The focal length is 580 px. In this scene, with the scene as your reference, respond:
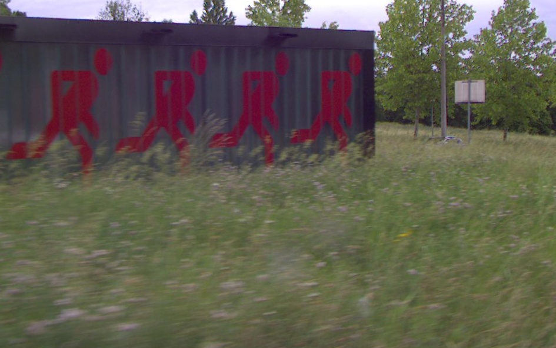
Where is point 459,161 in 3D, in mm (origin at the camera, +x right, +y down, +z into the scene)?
(2740, -190, 9033)

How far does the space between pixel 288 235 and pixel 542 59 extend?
51443 millimetres

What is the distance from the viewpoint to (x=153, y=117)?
9.86 metres

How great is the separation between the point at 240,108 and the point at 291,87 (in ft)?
3.95

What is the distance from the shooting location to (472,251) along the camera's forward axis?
5002 millimetres

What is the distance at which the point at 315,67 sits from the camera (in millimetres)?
11454

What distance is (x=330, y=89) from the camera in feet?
38.2

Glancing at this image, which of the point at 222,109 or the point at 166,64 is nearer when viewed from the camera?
the point at 166,64

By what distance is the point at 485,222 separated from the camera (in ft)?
19.5

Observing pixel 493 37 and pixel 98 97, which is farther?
pixel 493 37

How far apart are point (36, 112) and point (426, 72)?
37925mm

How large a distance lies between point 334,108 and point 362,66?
1131 millimetres

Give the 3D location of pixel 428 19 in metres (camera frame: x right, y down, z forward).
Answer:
(11.14, -11.11, 43.65)

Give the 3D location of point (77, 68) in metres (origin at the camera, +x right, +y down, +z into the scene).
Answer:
(-3.28, -1.65, 9.20)

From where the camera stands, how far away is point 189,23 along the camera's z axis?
6853 cm

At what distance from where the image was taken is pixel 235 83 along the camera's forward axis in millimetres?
10707

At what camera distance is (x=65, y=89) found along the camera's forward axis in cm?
907

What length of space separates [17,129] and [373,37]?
40.1 metres

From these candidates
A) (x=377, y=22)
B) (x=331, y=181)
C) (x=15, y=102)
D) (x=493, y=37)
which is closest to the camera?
(x=331, y=181)

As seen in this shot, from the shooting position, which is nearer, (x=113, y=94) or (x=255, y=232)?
(x=255, y=232)

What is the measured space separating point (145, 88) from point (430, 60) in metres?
37.4

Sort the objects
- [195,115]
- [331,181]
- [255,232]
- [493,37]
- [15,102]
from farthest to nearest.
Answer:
[493,37], [195,115], [15,102], [331,181], [255,232]

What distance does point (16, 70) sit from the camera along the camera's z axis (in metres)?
8.75
